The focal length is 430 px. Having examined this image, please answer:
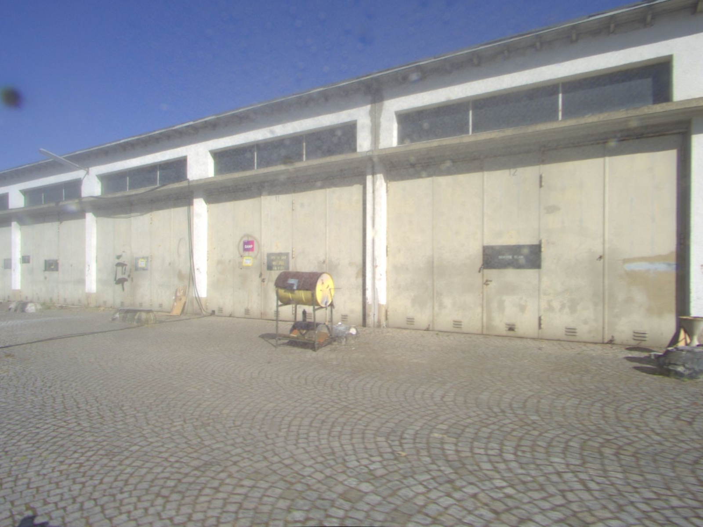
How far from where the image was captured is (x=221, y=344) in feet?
26.5

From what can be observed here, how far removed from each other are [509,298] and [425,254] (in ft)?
6.46

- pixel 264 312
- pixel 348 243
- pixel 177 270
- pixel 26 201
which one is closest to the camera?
pixel 348 243

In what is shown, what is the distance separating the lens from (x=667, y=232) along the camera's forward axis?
755 cm

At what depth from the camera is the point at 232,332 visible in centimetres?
972

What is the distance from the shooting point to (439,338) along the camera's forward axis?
350 inches

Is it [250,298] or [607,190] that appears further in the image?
[250,298]

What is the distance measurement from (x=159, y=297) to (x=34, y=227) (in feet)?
29.5

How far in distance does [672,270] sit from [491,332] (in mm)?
3185

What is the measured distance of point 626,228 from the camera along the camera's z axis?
308 inches

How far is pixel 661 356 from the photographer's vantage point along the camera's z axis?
6.65 meters

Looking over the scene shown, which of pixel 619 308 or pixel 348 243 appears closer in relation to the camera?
pixel 619 308

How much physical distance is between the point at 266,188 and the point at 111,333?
5247 millimetres

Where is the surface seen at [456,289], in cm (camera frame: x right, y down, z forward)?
(224, 54, 926)

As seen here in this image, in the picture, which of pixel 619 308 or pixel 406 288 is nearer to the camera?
pixel 619 308

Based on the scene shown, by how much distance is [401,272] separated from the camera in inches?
390

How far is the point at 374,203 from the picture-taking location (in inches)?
399

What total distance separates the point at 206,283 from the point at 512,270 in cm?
882

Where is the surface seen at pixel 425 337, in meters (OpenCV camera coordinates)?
(1.55, 1.49, 9.11)

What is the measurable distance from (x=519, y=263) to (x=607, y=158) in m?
2.34

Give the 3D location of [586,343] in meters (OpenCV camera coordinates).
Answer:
(4.31, 1.41, 8.05)

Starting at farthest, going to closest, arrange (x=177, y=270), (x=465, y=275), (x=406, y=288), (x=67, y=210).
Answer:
(x=67, y=210) > (x=177, y=270) > (x=406, y=288) > (x=465, y=275)

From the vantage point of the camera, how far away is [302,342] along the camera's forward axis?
802 cm
